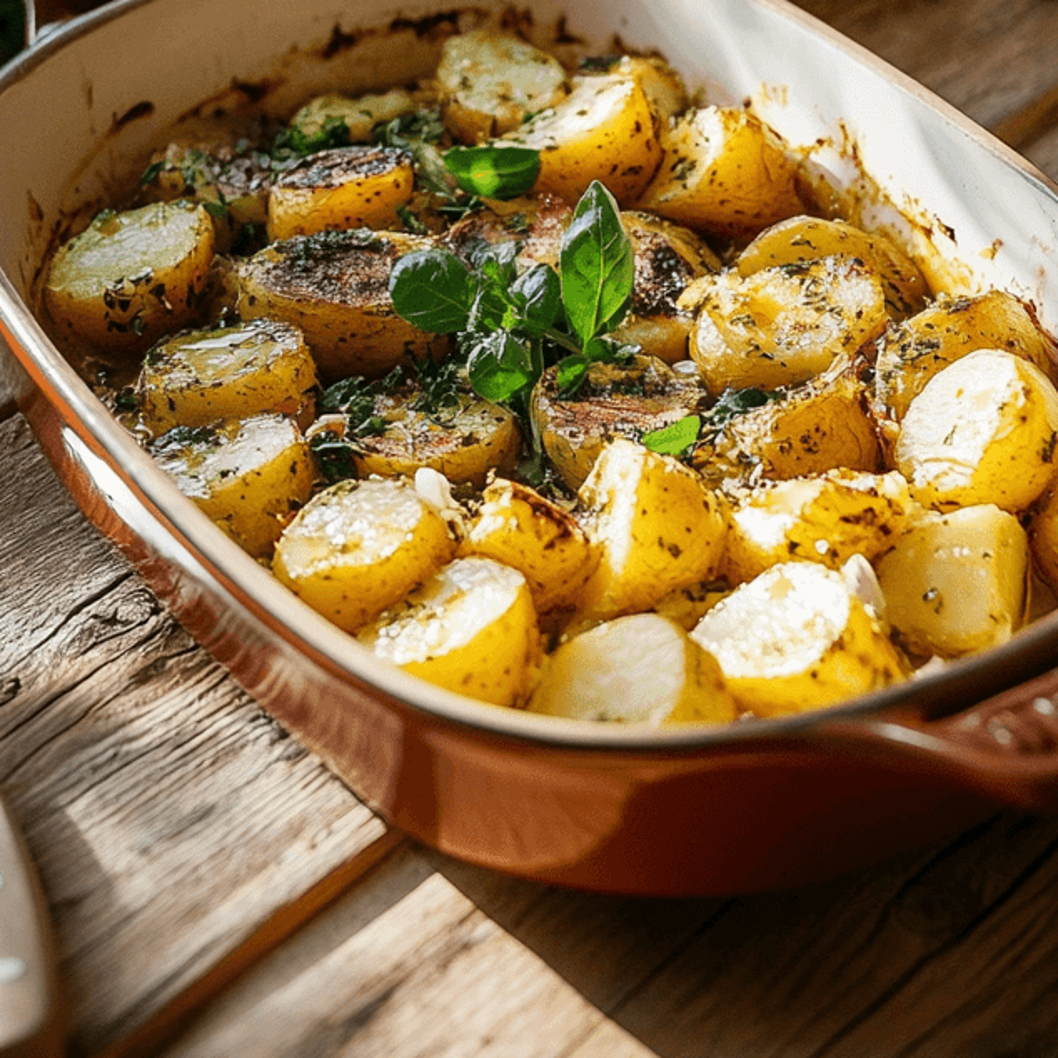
- What is the depth value of the golden potato chunk near x=633, y=676? Reply in plain English.
- The golden potato chunk near x=633, y=676 sits about 625mm away.
- How far off is the point at x=1005, y=379 from whoever took this picture? Reply in plain English.
- About 676mm.
- Please tell me whether the point at x=968, y=147 or the point at x=311, y=646 is farther from the camera. Reply in plain English.
- The point at x=968, y=147 is more distant.
- Work out how far the point at x=80, y=34 is from the camera's viewpoint. Reply in plain English.
- Depth: 762mm.
